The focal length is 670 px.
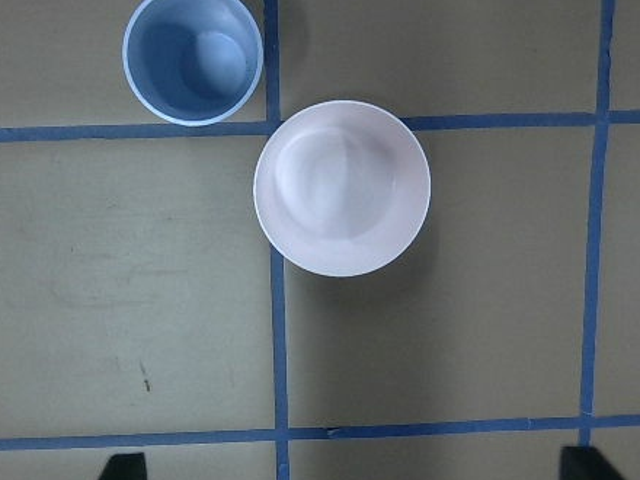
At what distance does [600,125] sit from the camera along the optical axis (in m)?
0.498

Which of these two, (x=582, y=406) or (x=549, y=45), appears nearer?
(x=549, y=45)

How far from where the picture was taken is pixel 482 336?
0.526 meters

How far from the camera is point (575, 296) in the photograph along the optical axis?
1.717ft

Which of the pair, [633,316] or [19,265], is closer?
[19,265]

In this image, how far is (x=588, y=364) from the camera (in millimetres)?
536

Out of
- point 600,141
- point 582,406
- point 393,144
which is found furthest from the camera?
point 582,406

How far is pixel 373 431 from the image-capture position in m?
0.538

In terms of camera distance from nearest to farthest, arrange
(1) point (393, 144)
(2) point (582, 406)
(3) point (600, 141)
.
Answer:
1. (1) point (393, 144)
2. (3) point (600, 141)
3. (2) point (582, 406)

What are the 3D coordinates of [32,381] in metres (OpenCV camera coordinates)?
(-0.221, 0.109, 0.515)

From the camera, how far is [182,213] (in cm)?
49.5

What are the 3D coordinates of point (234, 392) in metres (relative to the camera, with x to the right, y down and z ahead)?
(-0.066, 0.118, 0.525)

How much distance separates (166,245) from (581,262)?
31.4 centimetres

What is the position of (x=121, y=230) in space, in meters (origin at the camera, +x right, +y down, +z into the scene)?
(-0.147, -0.007, 0.495)

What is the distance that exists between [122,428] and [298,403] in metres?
0.139

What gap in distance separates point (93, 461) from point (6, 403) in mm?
81

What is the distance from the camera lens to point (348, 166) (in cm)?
49.1

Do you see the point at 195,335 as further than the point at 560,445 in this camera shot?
No

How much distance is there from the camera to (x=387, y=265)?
1.673ft

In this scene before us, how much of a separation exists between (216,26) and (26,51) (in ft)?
0.448

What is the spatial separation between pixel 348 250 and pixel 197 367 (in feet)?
0.488

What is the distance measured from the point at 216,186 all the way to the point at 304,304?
0.112 metres

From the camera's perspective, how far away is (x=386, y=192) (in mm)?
495
